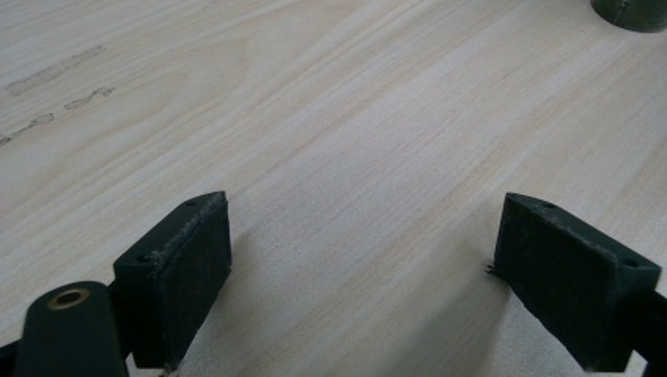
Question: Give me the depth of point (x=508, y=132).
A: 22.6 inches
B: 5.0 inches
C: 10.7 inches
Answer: B

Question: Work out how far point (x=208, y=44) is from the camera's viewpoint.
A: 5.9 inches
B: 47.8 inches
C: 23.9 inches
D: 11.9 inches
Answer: A

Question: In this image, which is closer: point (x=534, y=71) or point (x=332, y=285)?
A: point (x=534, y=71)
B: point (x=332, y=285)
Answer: B

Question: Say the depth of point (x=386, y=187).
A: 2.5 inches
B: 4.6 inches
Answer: B

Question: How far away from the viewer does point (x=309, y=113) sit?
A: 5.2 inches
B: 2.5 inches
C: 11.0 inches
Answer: A

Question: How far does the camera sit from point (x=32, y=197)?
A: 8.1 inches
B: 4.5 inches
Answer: B

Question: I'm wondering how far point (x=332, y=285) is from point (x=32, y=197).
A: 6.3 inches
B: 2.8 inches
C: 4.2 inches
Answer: C

